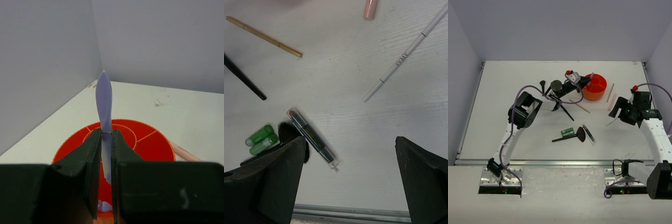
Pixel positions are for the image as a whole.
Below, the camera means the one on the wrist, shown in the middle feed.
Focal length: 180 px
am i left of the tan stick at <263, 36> Nope.
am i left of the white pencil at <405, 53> Yep.
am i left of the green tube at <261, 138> Nope.
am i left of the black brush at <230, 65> Nope.
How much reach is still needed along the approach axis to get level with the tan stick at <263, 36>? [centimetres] About 20.2 cm.
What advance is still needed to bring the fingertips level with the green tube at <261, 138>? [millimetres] About 109 mm.
